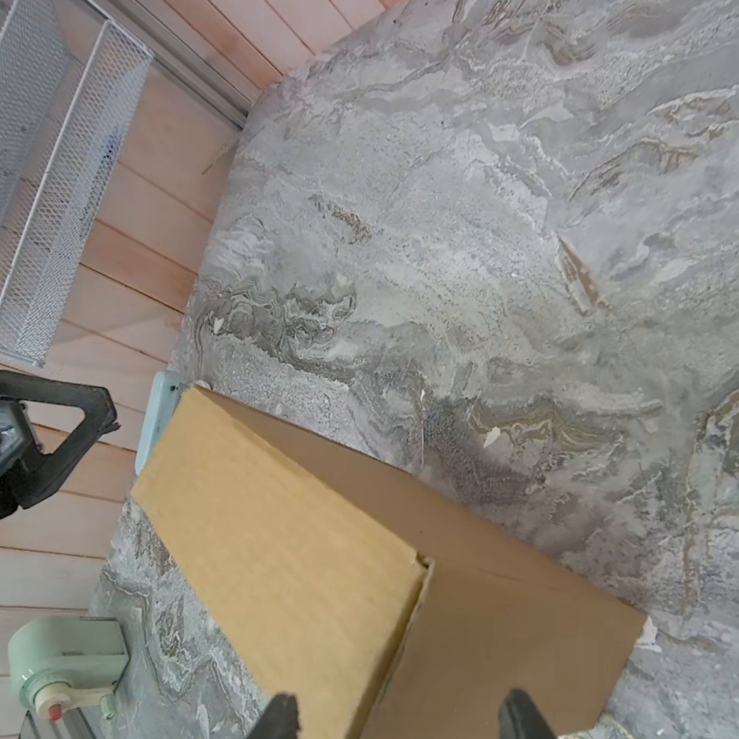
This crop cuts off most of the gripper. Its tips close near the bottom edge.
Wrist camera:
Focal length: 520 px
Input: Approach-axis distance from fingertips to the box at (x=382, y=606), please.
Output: 2.7 cm
